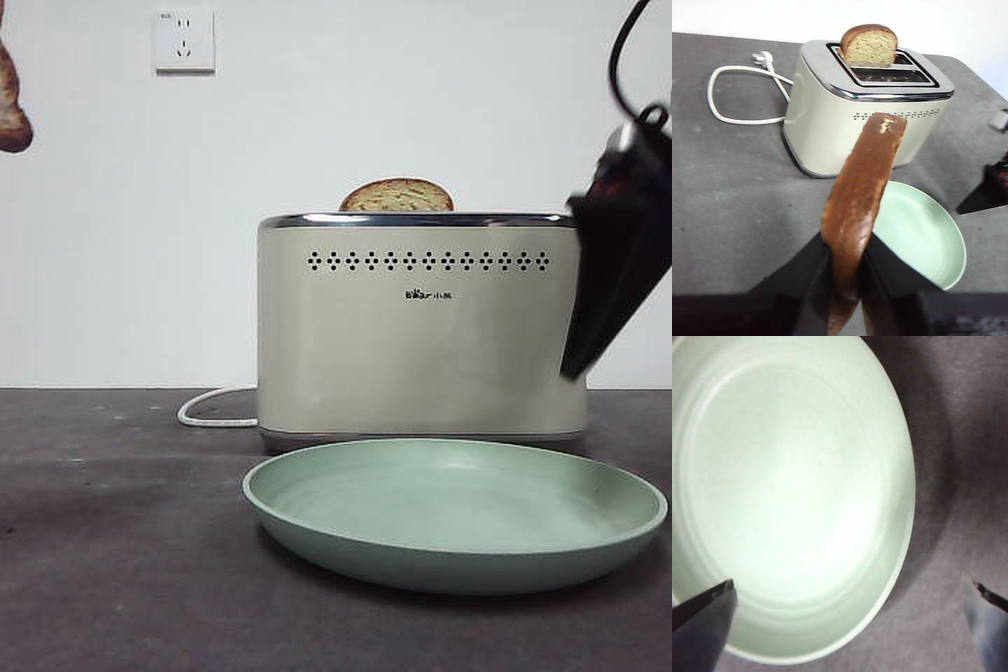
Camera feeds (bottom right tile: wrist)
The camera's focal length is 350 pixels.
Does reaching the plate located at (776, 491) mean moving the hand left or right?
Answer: Left.
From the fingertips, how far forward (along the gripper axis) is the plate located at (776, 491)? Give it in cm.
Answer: 9.1 cm.
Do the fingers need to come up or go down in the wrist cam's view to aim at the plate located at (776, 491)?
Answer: Up.
